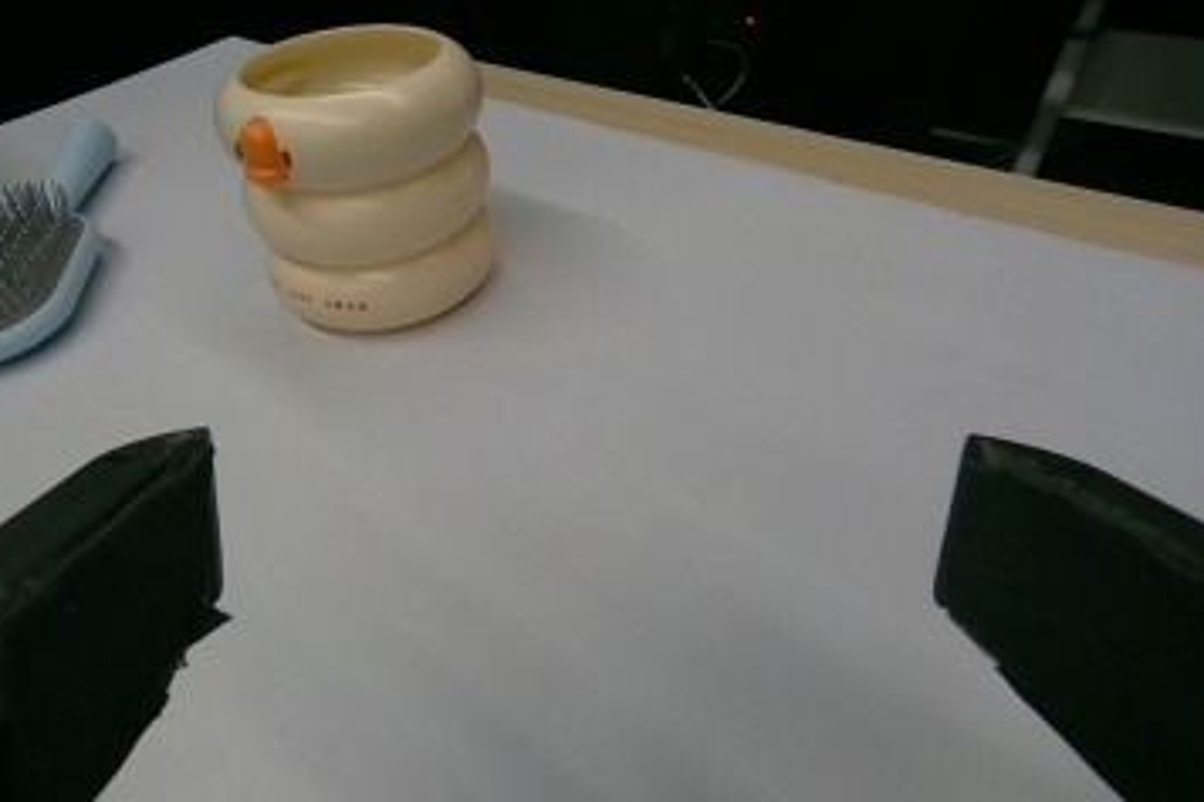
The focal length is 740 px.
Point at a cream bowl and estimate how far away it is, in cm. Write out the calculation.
Location: (363, 93)
Opposite edges: (218, 123), (480, 90)
Span in pixels = √((480 − 218)² + (123 − 90)²) = 264 px
Physical span ≈ 9.6 cm
Depth = focal length × physical span ÷ span in pixels = 740 × 9.6 ÷ 264 = 26.9 cm
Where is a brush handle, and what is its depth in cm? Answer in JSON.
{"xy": [89, 147], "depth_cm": 44.4}
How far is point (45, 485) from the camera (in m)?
0.263
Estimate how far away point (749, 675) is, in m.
0.192
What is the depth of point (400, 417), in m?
0.275
